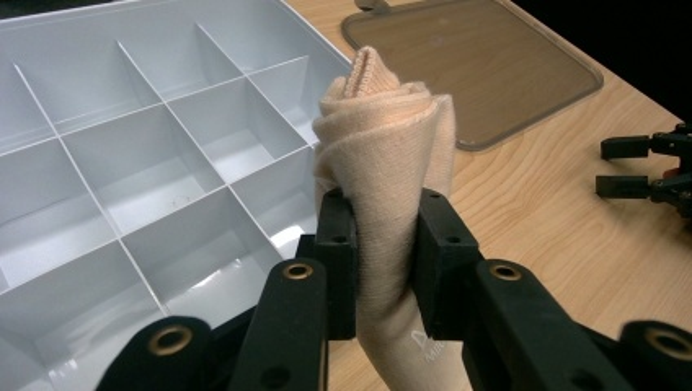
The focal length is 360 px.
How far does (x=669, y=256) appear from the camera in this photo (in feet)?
1.069

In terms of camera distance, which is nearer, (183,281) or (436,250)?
(436,250)

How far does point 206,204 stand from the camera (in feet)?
0.675

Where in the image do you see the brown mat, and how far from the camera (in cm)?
(490, 65), 44.3 cm

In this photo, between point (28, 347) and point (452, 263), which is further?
point (28, 347)

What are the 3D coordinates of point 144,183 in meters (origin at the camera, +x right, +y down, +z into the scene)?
(-0.147, -0.009, 0.257)

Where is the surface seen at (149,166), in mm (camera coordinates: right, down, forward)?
(-147, -22, 263)

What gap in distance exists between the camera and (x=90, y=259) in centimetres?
17.4

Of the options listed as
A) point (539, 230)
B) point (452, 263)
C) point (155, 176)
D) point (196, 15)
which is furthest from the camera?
point (539, 230)

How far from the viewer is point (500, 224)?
307 millimetres

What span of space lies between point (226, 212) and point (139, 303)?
0.074 metres

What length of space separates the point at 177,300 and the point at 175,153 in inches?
4.44

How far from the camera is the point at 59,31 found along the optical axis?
0.759 ft

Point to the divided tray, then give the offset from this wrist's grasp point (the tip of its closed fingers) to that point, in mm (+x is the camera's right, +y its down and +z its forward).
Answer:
[123,163], offset (-165, -30, 132)

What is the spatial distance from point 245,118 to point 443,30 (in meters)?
0.316

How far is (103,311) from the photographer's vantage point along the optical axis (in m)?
0.206

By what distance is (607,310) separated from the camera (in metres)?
0.280

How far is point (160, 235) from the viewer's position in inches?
7.77

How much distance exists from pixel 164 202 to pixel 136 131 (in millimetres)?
52
